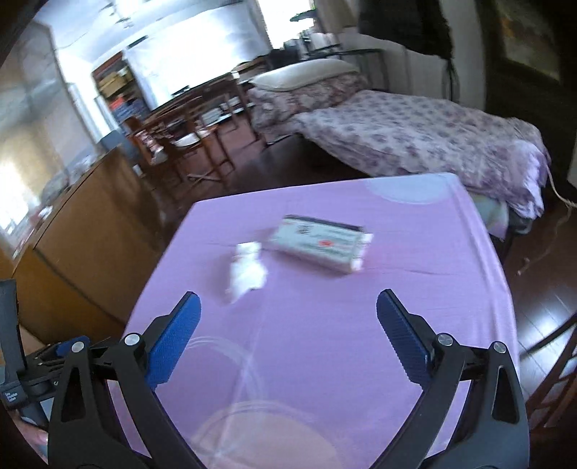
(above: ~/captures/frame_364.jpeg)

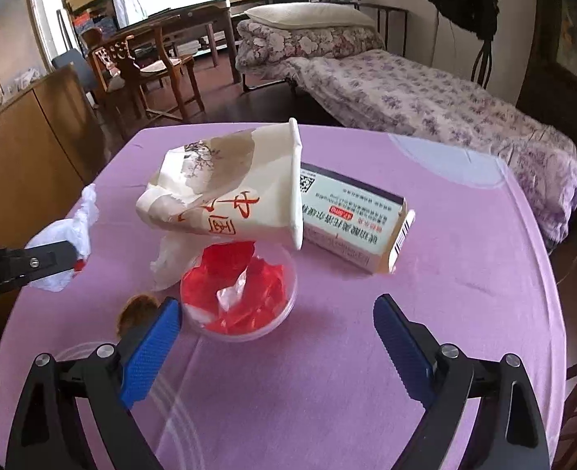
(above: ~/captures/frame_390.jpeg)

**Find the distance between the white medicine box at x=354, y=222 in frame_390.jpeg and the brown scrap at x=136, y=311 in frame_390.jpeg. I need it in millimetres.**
135

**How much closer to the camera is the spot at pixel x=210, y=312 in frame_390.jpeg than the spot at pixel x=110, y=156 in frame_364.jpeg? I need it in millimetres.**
822

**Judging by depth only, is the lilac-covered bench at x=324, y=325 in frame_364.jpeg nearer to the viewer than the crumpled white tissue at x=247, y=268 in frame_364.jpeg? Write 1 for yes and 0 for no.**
1

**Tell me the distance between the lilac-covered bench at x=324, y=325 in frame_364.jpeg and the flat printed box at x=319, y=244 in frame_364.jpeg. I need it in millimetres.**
84

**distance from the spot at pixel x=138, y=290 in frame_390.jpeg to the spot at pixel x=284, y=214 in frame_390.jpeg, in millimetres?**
118

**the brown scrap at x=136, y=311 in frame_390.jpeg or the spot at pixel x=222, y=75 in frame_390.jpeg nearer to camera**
brown scrap at x=136, y=311 in frame_390.jpeg

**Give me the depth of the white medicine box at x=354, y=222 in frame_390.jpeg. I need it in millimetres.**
140

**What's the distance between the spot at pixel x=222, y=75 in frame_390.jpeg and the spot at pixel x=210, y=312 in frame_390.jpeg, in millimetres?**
2361

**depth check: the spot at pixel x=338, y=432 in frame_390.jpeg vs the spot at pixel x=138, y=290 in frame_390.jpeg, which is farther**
spot at pixel x=138, y=290 in frame_390.jpeg

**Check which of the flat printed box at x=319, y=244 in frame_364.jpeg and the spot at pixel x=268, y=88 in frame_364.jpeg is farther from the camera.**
spot at pixel x=268, y=88 in frame_364.jpeg

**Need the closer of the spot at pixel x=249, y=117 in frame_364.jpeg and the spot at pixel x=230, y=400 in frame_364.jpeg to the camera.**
spot at pixel x=230, y=400 in frame_364.jpeg

